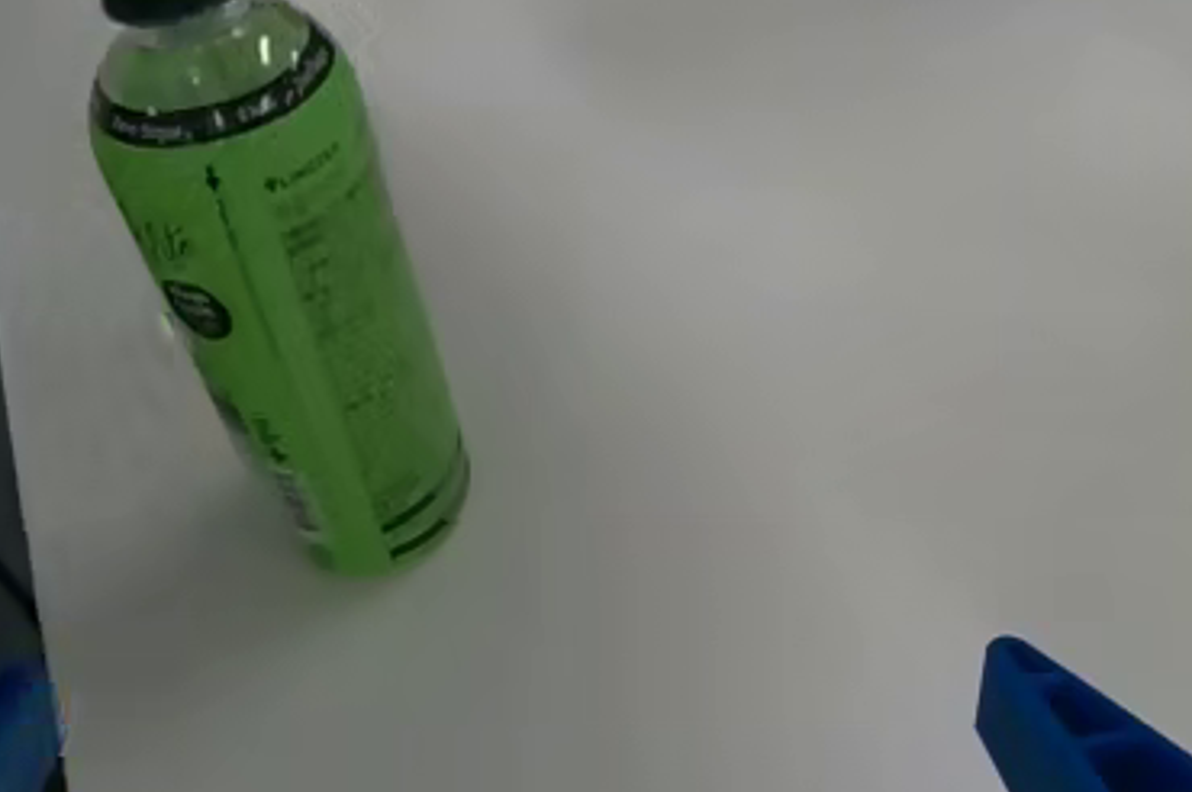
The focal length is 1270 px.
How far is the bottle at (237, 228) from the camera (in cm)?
29.3
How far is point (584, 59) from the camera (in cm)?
55.4
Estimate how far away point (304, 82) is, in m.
0.276
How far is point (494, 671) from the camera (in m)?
0.348
